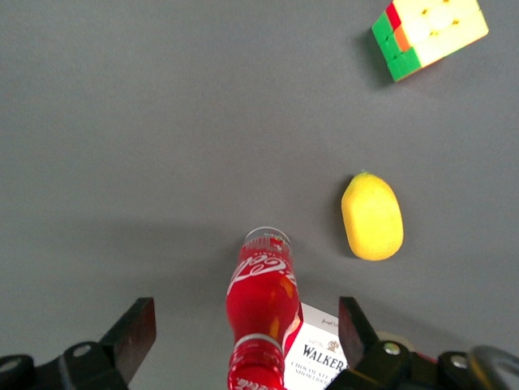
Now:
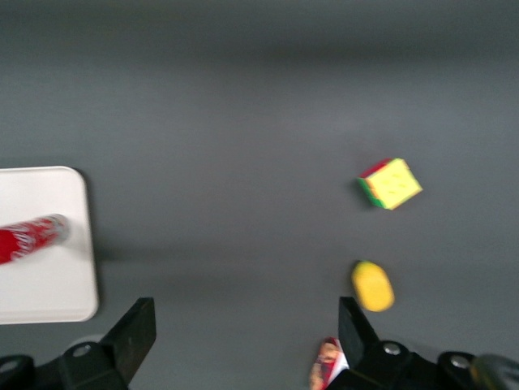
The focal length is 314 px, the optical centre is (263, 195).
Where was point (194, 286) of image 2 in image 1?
[73, 187]
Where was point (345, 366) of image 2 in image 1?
[306, 345]
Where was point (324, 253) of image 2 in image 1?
[295, 157]
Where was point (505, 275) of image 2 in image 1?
out of view
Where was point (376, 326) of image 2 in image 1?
[365, 289]
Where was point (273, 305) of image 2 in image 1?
[201, 234]
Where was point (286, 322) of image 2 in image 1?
[220, 265]
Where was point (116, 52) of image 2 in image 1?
out of view
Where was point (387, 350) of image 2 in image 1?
on the gripper
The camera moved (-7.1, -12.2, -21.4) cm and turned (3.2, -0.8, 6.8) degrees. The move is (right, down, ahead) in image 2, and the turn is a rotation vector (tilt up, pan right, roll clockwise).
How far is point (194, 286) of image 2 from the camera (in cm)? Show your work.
In image 1: (73, 187)
Lens distortion: small
Without the rotation = (73, 187) rotated by (-3.2, 0.8, -6.8) degrees = (80, 227)
Disparity in x = 80 - 194 = -114 px
Pixels from centre = 80 - 263 = -183 px
Depth = (focal length * move right - pixels from centre * move ahead) / disparity = (314 * (-7.1) - (-183) * (-21.4)) / (-114) = (-2229.4 - 3916.2) / (-114) = -6145.6 / (-114) = 53.9 cm
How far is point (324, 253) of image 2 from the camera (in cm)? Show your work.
In image 1: (295, 157)
Lens distortion: small
Without the rotation = (295, 157) rotated by (-3.2, 0.8, -6.8) degrees = (296, 171)
Disparity in y = 171 - 253 = -82 px
Pixels from centre = 171 - 195 = -24 px
Depth = (focal length * move down - pixels from centre * move ahead) / disparity = (314 * (-12.2) - (-24) * (-21.4)) / (-82) = (-3830.8 - 513.6) / (-82) = -4344.4 / (-82) = 53.0 cm
